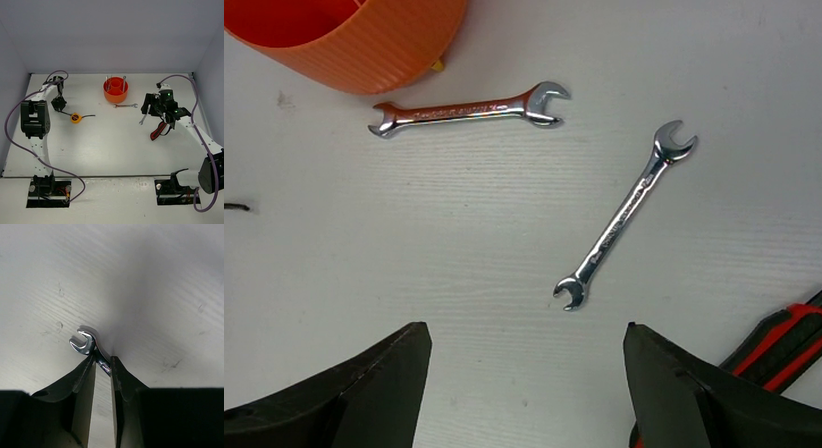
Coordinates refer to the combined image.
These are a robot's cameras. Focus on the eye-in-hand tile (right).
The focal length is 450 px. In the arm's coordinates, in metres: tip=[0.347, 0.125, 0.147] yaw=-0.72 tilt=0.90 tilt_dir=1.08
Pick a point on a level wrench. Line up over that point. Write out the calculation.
Level wrench: pixel (466, 110)
Where the gripper would land: (590, 305)
Gap right in the image ~ -0.083 m
Gap up in the image ~ 0.134 m
Image right, in the arm's axes = (cos(yaw), sin(yaw)) = (cos(-0.72), sin(-0.72)) = (0.752, -0.659)
Image up, in the arm's axes = (-sin(yaw), cos(yaw)) = (0.659, 0.752)
Move = gap right * image right + gap up * image up = -0.083 * (0.752, -0.659) + 0.134 * (0.659, 0.752) = (0.026, 0.155) m
Goal = tip + move = (0.347, 0.125) + (0.026, 0.155) = (0.373, 0.280) m
Length of the move = sqrt(0.026**2 + 0.155**2) = 0.157 m
Lined up before moving (within 0.02 m)? 0.157 >= 0.02, so no
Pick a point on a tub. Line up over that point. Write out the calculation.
Tub: pixel (370, 52)
Where the gripper would land: (590, 305)
Gap right in the image ~ -0.114 m
Gap up in the image ~ 0.149 m
Image right, in the arm's axes = (cos(yaw), sin(yaw)) = (cos(-0.72), sin(-0.72)) = (0.752, -0.659)
Image up, in the arm's axes = (-sin(yaw), cos(yaw)) = (0.659, 0.752)
Move = gap right * image right + gap up * image up = -0.114 * (0.752, -0.659) + 0.149 * (0.659, 0.752) = (0.012, 0.187) m
Goal = tip + move = (0.347, 0.125) + (0.012, 0.187) = (0.359, 0.312) m
Length of the move = sqrt(0.012**2 + 0.187**2) = 0.187 m
Lined up before moving (within 0.02 m)? 0.187 >= 0.02, so no
